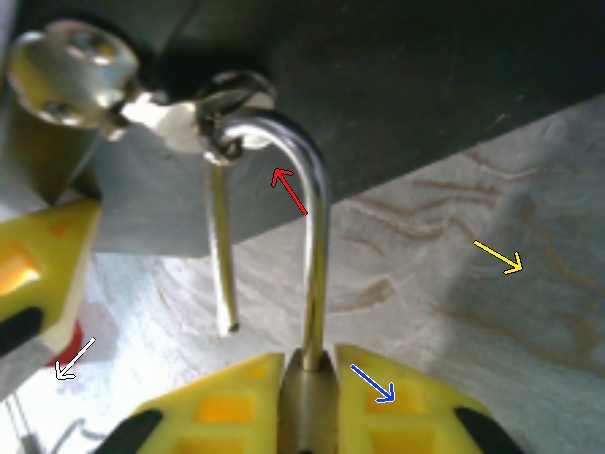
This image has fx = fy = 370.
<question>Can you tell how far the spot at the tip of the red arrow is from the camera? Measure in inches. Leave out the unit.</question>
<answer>3.7</answer>
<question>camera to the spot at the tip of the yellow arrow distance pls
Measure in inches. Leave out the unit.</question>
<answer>3.1</answer>
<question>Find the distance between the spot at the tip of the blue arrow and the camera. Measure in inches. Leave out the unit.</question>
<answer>2.8</answer>
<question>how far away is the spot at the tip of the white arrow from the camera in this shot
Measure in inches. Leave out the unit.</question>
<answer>14.3</answer>
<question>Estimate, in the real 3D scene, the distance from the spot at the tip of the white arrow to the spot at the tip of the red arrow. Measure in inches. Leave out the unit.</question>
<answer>15.5</answer>
